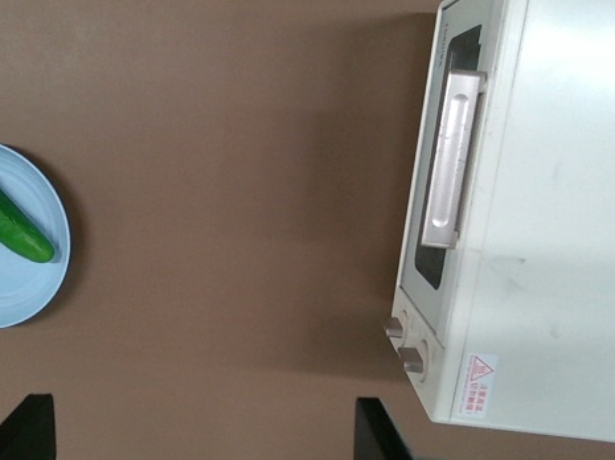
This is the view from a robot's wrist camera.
**Tell me the gap between the fingertips and the handle at <466, 83>.**
315 mm

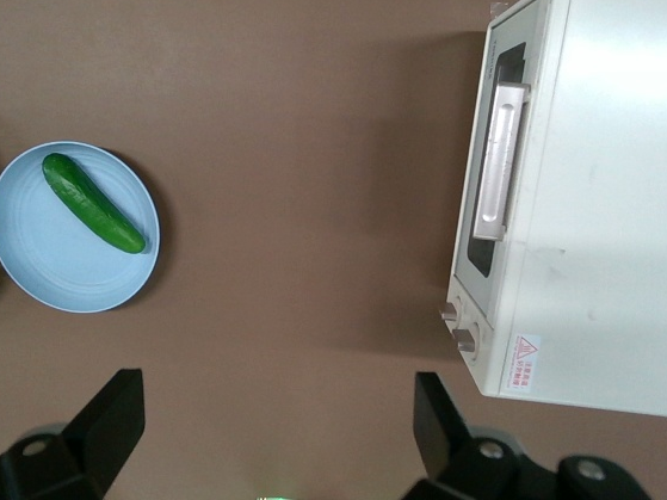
**Tell me the gap between the fingertips and the handle at <511, 94>.**
318 mm

